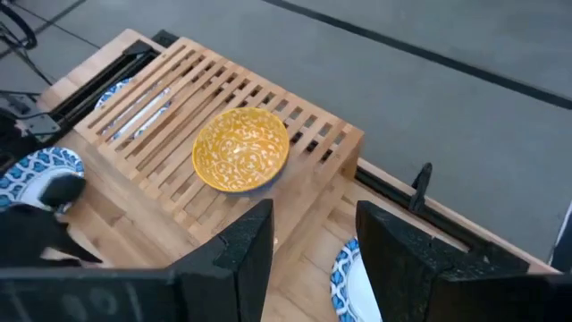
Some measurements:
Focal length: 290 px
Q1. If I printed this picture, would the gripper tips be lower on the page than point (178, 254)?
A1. no

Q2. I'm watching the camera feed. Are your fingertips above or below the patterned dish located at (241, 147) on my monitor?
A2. below

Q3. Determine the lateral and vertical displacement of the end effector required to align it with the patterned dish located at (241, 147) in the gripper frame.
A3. left by 75 millimetres; down by 62 millimetres

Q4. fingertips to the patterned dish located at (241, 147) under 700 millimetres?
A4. yes

